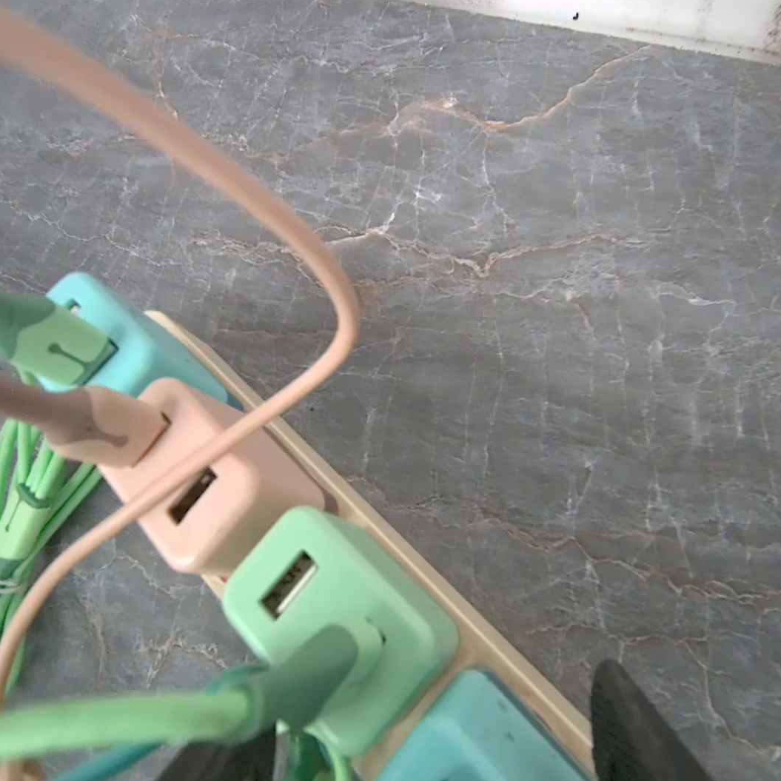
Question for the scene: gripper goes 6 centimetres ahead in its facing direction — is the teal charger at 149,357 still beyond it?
no
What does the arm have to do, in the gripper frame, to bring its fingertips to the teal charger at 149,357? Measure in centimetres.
6.7 centimetres left; 4.6 centimetres up; 5.0 centimetres forward
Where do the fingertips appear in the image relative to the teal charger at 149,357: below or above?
below
